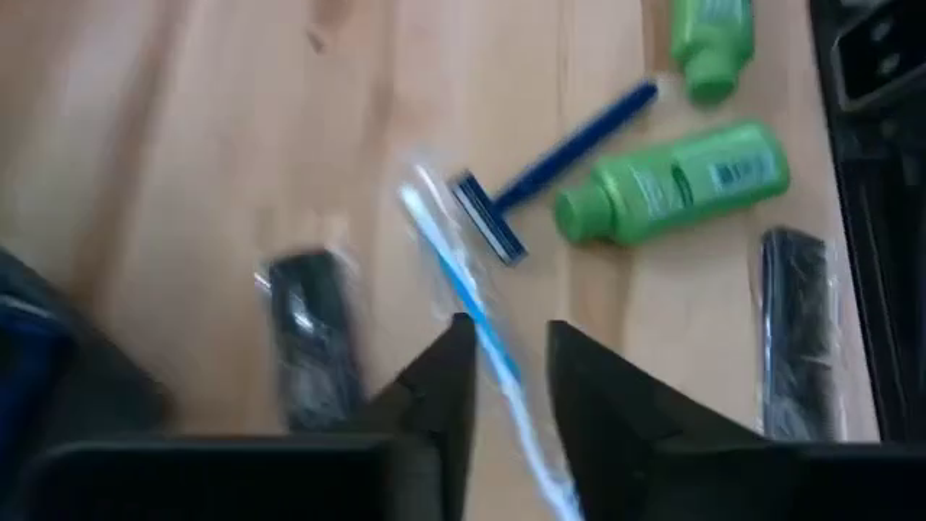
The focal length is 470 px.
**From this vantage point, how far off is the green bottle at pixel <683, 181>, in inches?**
7 inches

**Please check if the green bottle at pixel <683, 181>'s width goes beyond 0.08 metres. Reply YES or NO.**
NO

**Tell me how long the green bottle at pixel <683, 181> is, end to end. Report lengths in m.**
0.10 metres

